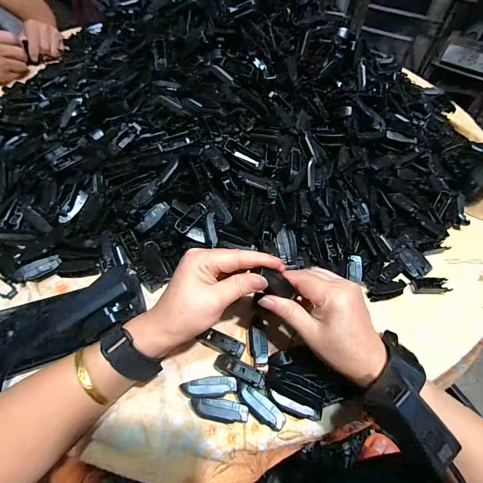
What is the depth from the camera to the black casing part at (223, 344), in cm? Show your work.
Opposite edges: (201, 334), (242, 354)
Real size across the line of sight: about 5.0 cm
Size in the image = sqrt((242 - 201)^2 + (354 - 334)^2) = 46 px
Focal length: about 300 px
Depth = focal length * real size / size in the image = 300 * 5.0 / 46 = 32.6 cm
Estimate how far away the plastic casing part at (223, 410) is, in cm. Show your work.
Opposite edges: (190, 404), (248, 414)
Real size across the line of sight: about 5.7 cm
Size in the image = sqrt((248 - 190)^2 + (414 - 404)^2) = 59 px
Depth = focal length * real size / size in the image = 300 * 5.7 / 59 = 29.0 cm
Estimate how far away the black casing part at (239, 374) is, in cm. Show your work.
Opposite edges: (216, 359), (265, 383)
Real size across the line of sight: about 5.7 cm
Size in the image = sqrt((265 - 216)^2 + (383 - 359)^2) = 55 px
Depth = focal length * real size / size in the image = 300 * 5.7 / 55 = 31.1 cm
